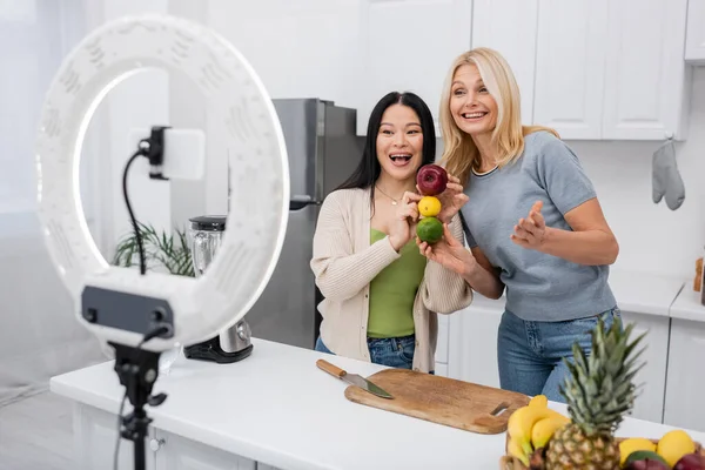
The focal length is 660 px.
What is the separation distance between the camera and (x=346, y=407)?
1351 mm

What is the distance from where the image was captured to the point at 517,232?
4.63 feet

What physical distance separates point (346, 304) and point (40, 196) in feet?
3.66

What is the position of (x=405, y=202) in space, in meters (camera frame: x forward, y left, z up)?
(1.62, -0.13, 0.08)

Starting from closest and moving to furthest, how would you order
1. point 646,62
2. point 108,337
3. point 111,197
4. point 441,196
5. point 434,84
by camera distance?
point 108,337 < point 441,196 < point 646,62 < point 434,84 < point 111,197

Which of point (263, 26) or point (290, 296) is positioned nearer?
point (290, 296)

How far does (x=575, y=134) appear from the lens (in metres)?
2.92

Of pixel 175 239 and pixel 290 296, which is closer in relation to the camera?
pixel 290 296

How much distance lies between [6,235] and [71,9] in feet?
4.24

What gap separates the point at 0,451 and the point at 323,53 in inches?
104

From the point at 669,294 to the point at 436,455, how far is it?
1.94 m

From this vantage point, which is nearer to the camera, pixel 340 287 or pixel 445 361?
pixel 340 287

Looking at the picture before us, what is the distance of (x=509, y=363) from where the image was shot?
70.1 inches

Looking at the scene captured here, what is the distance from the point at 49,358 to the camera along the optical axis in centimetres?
366

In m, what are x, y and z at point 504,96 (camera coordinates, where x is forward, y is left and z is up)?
(1.63, -0.38, 0.34)

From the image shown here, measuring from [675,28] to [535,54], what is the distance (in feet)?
1.86

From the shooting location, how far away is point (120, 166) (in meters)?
4.00

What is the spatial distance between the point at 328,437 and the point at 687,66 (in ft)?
7.88

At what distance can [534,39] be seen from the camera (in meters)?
2.95

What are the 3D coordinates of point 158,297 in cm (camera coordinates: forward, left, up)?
(70, 21, -7)

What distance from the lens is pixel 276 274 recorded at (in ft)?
11.2

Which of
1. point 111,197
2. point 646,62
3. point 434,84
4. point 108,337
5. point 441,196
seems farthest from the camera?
point 111,197

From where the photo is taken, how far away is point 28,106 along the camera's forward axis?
11.4 feet
